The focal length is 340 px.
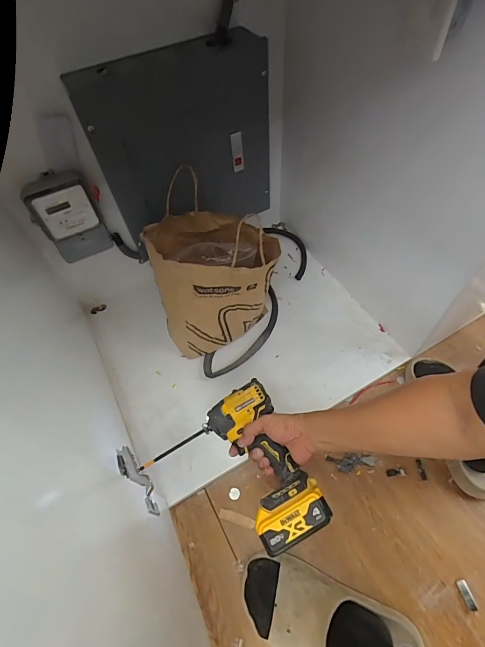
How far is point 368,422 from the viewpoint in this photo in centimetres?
45.6

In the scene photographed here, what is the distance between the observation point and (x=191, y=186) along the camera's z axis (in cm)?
69.6

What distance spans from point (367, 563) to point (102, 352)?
2.421ft

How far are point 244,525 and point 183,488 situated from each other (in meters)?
0.14

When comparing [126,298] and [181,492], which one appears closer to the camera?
[181,492]

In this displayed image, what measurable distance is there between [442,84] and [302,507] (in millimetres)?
611

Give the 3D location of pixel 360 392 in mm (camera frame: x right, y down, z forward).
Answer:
(277, 163, 807)

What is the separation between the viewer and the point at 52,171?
66.9cm

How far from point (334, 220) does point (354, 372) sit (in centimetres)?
38.6

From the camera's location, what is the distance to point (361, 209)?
76.0 centimetres

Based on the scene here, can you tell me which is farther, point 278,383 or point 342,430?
point 278,383

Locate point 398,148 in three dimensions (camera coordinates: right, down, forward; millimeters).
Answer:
(268, -300, 581)

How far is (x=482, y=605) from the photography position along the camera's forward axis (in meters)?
0.59

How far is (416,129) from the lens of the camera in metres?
0.53

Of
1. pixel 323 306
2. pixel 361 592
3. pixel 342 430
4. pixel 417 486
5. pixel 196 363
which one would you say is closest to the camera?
pixel 342 430

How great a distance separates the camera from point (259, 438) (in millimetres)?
575

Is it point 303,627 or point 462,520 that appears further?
point 462,520

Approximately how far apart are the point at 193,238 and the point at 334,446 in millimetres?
525

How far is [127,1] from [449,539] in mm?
1138

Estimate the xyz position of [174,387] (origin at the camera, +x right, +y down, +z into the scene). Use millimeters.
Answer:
(-162, 152, 823)

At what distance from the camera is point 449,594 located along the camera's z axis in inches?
23.49

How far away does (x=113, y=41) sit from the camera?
67.2 cm

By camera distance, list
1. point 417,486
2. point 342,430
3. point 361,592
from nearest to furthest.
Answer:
point 342,430 < point 361,592 < point 417,486
